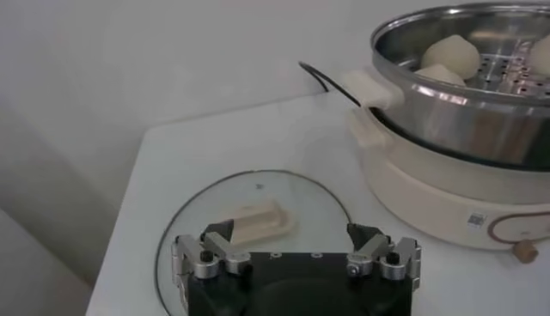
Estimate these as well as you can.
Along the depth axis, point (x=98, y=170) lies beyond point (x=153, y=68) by 112 millimeters.
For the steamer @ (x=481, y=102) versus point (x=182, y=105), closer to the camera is the steamer @ (x=481, y=102).
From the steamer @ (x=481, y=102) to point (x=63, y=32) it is 658 millimeters.
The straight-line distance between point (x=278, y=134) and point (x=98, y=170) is 465 millimeters.
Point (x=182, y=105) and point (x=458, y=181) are 551 millimeters apart.
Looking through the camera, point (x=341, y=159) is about 504 millimeters away.
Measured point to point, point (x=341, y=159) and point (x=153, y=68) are 423 millimeters apart.
